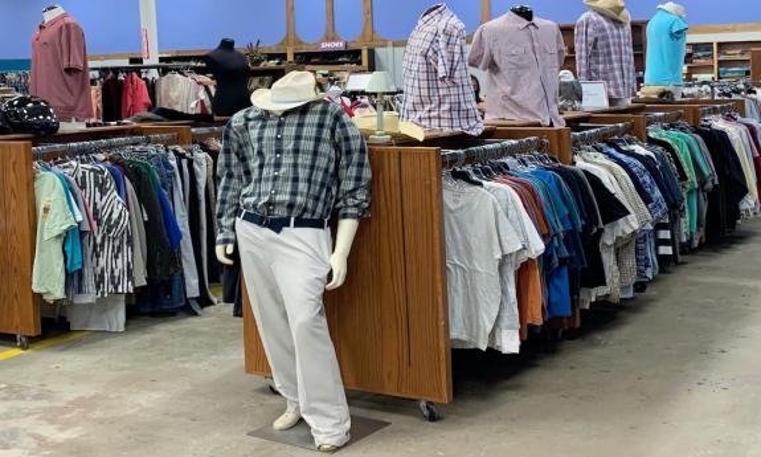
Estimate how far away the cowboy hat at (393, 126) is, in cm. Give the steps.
Opposite edges: (353, 118), (424, 129)
Real span ~ 33.2 cm
Span in the image = sqrt((424 - 353)**2 + (129 - 118)**2) = 72 px
Focal length ~ 1050 px
Distance from the camera = focal length * real span / span in the image = 1050 * 33.2 / 72 = 484.2 cm
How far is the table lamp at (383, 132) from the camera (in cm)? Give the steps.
Opposite edges: (377, 71), (386, 142)
Real span ~ 33.5 cm
Span in the image = sqrt((386 - 377)**2 + (142 - 71)**2) = 72 px
Distance from the camera = focal length * real span / span in the image = 1050 * 33.5 / 72 = 488.5 cm
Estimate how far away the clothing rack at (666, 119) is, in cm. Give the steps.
Opposite edges: (646, 120), (682, 115)
Real span ~ 26.5 cm
Span in the image = sqrt((682 - 646)**2 + (120 - 115)**2) = 36 px
Distance from the camera = focal length * real span / span in the image = 1050 * 26.5 / 36 = 772.9 cm
